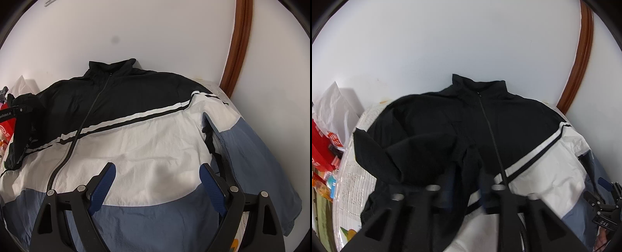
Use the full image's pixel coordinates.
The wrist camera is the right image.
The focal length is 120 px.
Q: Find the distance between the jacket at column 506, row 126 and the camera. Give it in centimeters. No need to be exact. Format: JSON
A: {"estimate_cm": 33}
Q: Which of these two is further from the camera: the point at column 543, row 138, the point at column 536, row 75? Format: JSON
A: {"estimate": "point at column 536, row 75"}
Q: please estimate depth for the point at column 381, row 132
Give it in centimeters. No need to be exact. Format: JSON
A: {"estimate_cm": 23}
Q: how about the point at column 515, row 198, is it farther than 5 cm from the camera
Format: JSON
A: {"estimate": true}
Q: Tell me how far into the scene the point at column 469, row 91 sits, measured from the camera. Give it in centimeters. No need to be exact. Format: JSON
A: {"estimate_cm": 36}
